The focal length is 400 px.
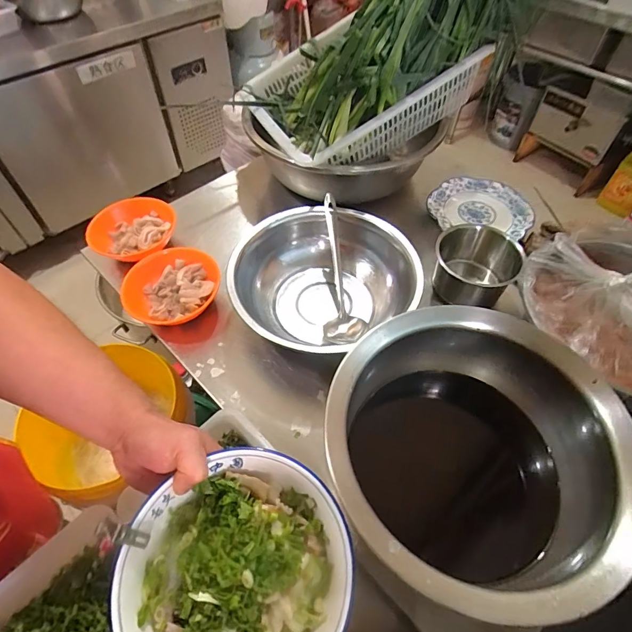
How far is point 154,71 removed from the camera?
1732mm

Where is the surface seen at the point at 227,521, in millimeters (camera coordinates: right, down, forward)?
(-82, 191, 376)

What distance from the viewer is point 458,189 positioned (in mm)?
822

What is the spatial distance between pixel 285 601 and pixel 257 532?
60mm

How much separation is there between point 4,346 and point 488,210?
2.570 feet

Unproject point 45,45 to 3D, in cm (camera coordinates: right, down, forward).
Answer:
(-100.3, -100.3, 149.8)

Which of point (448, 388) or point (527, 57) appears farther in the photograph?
point (527, 57)

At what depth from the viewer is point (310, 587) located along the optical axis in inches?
14.65

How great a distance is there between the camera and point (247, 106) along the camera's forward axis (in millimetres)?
774

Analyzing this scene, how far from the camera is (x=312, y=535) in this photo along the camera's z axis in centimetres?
38.7

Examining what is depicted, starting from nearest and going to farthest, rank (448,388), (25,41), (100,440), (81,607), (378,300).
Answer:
(100,440) → (81,607) → (448,388) → (378,300) → (25,41)

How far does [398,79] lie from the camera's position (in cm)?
64.4

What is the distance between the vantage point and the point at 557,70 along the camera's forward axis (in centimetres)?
163.3

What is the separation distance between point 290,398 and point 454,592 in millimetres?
319

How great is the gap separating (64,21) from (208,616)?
192.1 centimetres

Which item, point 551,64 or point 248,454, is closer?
point 248,454

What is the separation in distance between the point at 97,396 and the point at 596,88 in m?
2.091

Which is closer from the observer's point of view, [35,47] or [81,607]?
[81,607]

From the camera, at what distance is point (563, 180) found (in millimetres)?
2114

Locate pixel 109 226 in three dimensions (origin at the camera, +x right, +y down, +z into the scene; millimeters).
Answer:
(-371, -160, 727)

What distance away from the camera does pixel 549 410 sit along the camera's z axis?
0.449 meters

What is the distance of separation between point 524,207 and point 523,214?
0.059 ft

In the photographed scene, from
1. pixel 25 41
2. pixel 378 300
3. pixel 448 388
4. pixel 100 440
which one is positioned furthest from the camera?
pixel 25 41
